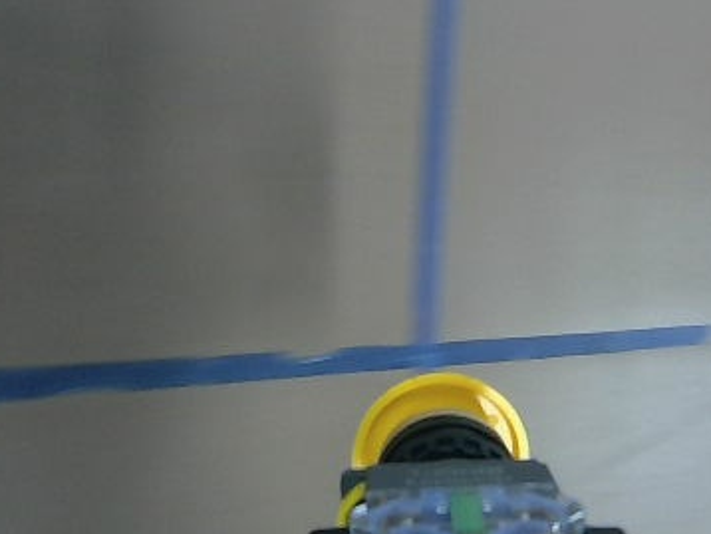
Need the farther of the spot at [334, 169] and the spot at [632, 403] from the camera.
the spot at [632, 403]
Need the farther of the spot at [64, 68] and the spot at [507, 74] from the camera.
the spot at [507, 74]
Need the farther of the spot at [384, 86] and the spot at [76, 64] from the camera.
the spot at [384, 86]
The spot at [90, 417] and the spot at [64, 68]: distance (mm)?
about 109 millimeters
